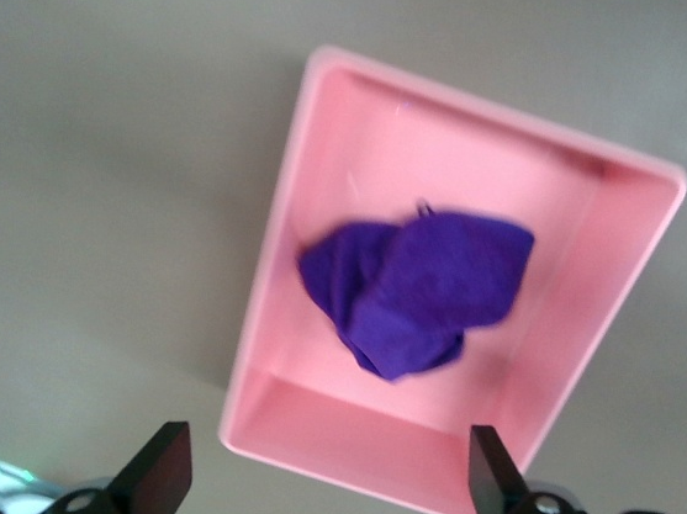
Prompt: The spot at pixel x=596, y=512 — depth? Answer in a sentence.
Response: Relative to the camera, the spot at pixel x=596, y=512 sits at a depth of 20 in.

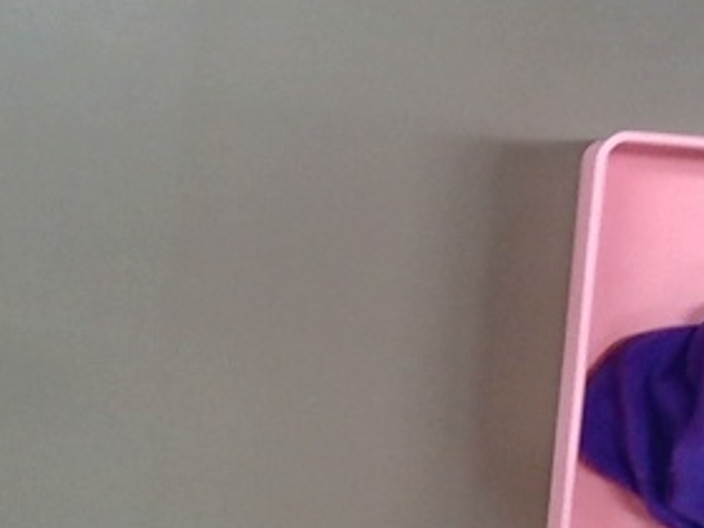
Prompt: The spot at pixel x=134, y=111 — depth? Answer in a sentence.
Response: Relative to the camera, the spot at pixel x=134, y=111 sits at a depth of 22 in.

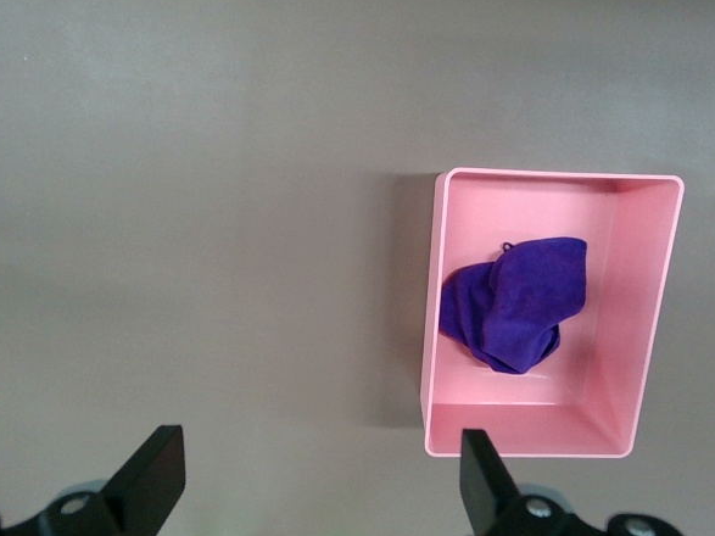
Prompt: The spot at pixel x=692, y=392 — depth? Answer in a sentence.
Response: Relative to the camera, the spot at pixel x=692, y=392 sits at a depth of 25 in.

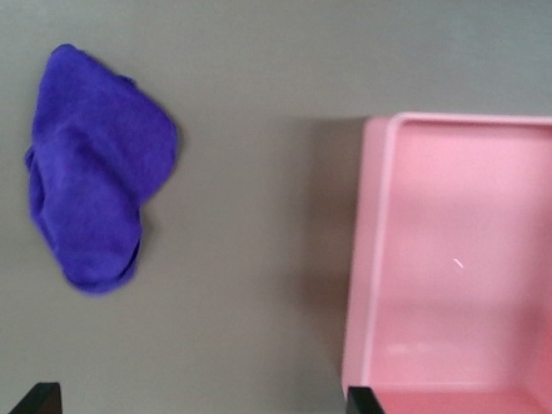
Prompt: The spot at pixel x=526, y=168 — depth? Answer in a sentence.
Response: Relative to the camera, the spot at pixel x=526, y=168 sits at a depth of 20 in.

